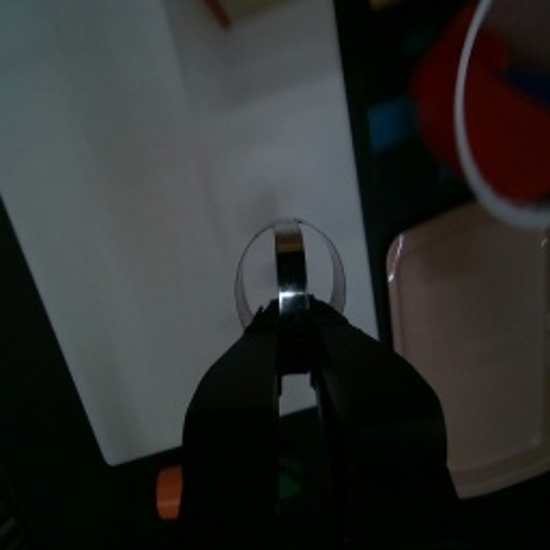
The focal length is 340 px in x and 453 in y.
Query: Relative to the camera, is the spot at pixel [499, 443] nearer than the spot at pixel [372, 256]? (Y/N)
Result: N
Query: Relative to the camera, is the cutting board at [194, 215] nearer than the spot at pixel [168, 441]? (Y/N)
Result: Y
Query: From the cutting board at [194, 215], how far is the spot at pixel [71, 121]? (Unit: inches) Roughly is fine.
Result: 3
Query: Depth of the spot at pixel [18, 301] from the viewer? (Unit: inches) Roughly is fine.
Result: 9
